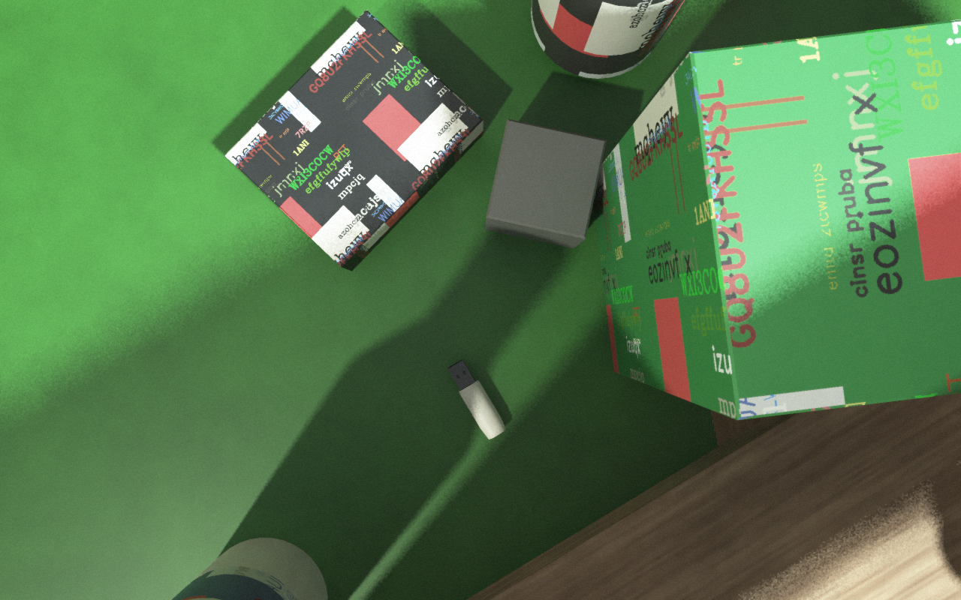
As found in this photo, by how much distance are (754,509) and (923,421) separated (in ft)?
0.283

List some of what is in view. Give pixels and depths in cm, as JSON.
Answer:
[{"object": "block", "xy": [544, 184], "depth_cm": 30.5}]

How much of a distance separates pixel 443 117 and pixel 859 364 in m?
0.204

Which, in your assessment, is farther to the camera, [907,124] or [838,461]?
[838,461]

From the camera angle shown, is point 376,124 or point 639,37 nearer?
point 639,37

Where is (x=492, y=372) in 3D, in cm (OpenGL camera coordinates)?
(0.6, -3.4, -34.6)

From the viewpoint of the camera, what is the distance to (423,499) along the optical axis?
344 millimetres

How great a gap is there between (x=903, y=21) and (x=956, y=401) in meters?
0.182

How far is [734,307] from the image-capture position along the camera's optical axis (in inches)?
7.05

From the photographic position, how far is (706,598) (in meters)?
0.325

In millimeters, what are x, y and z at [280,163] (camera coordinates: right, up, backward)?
(-88, 60, -320)

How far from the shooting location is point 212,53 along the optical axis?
350 millimetres

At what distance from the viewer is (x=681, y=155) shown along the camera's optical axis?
19.9 cm

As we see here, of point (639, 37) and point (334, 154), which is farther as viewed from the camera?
point (334, 154)

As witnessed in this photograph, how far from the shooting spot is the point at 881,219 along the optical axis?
0.180 m

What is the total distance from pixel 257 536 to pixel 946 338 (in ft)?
0.963

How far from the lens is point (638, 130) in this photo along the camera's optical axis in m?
0.242

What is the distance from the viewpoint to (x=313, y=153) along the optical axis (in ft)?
1.051
